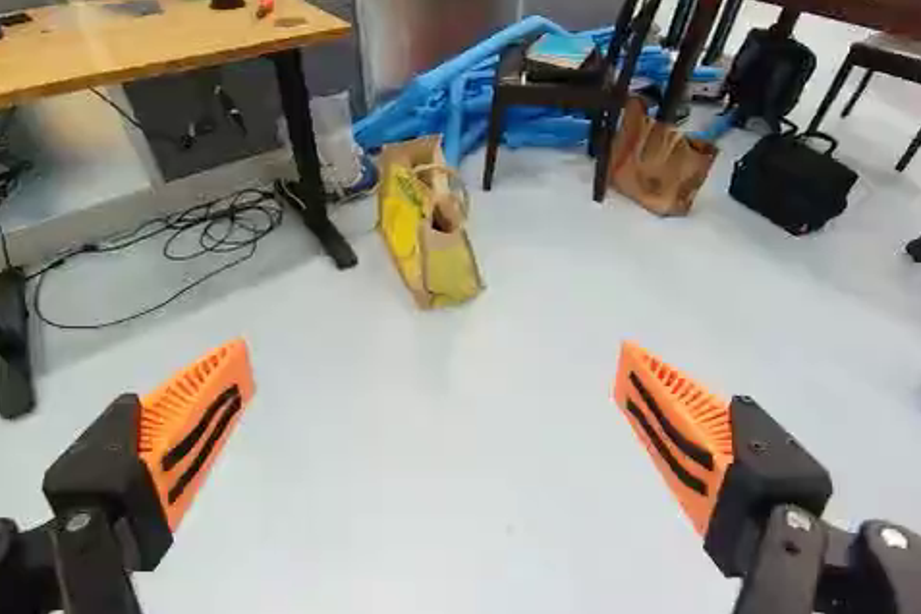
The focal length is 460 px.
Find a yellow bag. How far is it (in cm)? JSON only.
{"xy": [425, 238], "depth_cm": 120.8}
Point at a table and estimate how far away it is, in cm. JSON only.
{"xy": [184, 29], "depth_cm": 101.3}
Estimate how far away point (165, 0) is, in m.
1.20
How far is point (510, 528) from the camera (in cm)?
90.6
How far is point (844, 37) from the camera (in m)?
3.39
